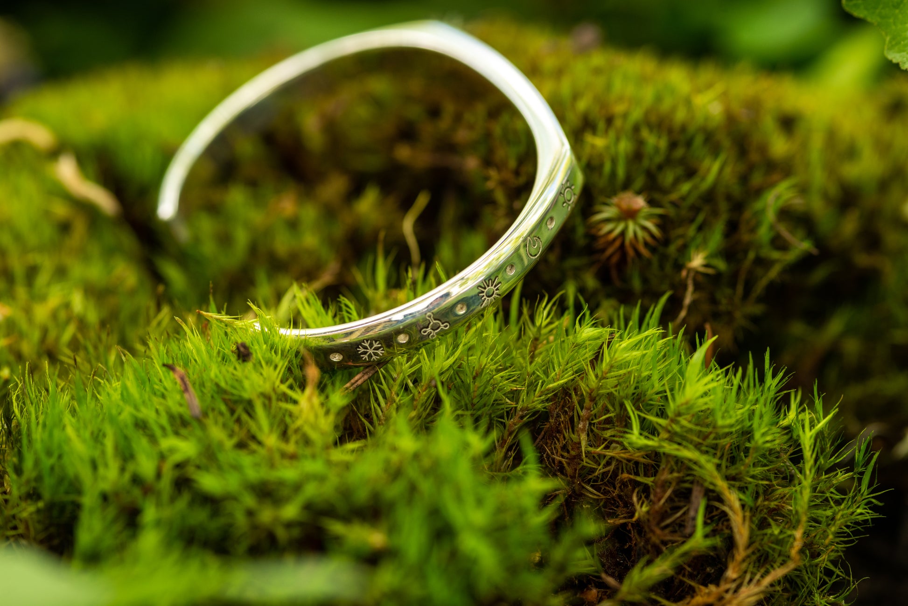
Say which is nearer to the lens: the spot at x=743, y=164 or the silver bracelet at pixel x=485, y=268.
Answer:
the silver bracelet at pixel x=485, y=268
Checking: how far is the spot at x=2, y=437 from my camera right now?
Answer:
approx. 9.5 centimeters
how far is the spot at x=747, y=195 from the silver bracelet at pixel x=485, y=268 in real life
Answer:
approx. 5.2 centimeters
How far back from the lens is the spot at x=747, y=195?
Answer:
approx. 12.7 centimeters
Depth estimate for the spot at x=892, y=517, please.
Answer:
approx. 13.1 centimeters
